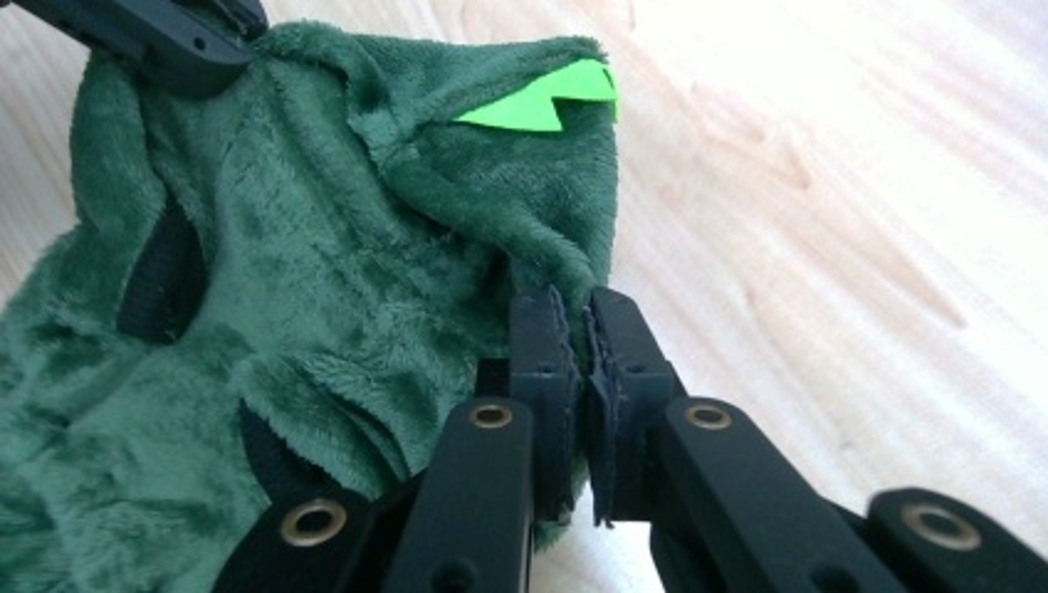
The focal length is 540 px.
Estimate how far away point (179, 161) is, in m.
0.131
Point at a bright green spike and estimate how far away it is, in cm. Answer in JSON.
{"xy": [545, 105], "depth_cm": 11.3}
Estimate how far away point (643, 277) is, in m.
0.192
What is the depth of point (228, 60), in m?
0.113
